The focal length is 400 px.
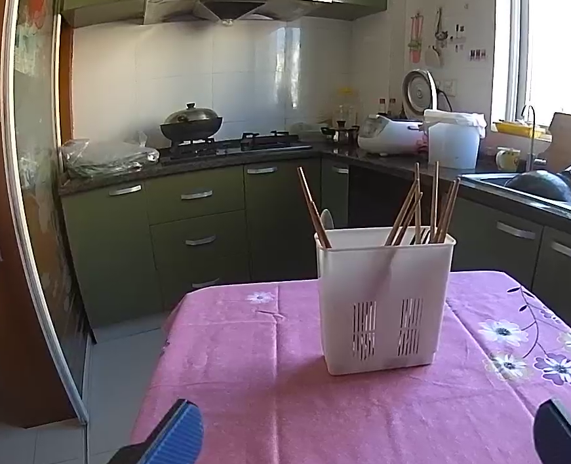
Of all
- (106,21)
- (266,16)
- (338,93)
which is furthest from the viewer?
(338,93)

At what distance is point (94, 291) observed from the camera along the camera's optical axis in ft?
5.87

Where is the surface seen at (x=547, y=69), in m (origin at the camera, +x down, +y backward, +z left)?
(-0.775, -1.402, -1.087)

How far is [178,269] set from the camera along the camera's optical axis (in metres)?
1.92

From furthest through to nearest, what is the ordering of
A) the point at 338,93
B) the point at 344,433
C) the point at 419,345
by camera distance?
1. the point at 338,93
2. the point at 419,345
3. the point at 344,433

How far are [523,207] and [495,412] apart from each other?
729 mm

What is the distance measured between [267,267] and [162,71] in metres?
1.27

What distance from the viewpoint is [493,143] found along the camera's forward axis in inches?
61.67

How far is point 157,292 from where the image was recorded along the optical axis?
190.9 cm

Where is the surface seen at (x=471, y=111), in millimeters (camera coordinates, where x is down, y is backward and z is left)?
(-601, -1716, -845)

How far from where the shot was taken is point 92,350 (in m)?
1.79

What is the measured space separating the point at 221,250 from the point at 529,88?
1.65 meters

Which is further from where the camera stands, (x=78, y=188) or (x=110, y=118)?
(x=110, y=118)

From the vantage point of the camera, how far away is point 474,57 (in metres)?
1.64

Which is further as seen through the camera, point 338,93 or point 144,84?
point 338,93

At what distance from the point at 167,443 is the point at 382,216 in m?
1.54

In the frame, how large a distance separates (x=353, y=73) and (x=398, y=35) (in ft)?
1.49

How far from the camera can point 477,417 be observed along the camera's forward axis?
348 millimetres

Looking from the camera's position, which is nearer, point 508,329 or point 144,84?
point 508,329

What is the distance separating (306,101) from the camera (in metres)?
2.48

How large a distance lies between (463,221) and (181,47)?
1.84 metres

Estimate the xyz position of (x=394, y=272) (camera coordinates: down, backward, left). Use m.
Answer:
(0.041, -0.400, -0.111)

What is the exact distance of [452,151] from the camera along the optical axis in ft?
4.63
